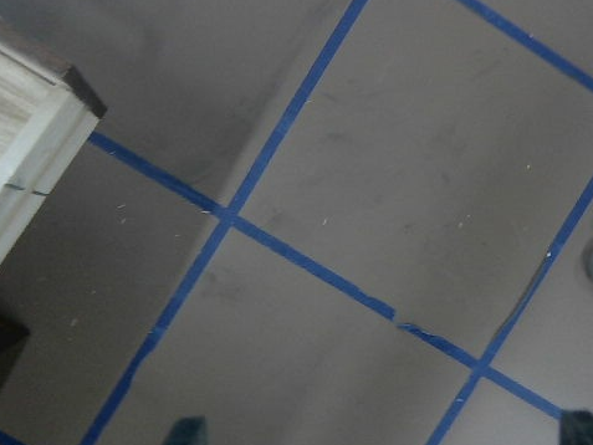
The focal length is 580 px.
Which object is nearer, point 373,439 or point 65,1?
point 65,1

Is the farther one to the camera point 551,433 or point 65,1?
point 551,433

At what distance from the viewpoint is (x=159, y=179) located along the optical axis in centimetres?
44.8

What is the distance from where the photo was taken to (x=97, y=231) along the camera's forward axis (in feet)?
1.48

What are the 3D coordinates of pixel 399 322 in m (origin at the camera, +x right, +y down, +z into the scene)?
(0.083, 0.080, 0.459)

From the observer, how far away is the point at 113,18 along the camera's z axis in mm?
438

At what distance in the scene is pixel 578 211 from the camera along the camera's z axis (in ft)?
1.49

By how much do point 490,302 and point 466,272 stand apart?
1.25 inches

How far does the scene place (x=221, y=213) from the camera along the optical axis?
45.1 cm

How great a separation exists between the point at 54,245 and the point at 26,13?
17.4 cm

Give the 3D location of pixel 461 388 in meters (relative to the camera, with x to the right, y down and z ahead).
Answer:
(0.135, 0.135, 0.464)

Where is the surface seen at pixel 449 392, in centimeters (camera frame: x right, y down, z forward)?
(12.4, 13.8, 46.4)

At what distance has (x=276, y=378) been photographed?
0.46 metres

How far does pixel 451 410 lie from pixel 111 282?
0.29m

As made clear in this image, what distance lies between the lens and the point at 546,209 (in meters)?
0.45

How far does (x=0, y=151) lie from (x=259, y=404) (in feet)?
0.86

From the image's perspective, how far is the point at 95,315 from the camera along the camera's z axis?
456 millimetres

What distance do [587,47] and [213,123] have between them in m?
0.30

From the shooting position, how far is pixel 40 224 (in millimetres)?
450

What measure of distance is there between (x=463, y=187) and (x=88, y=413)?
34.3cm
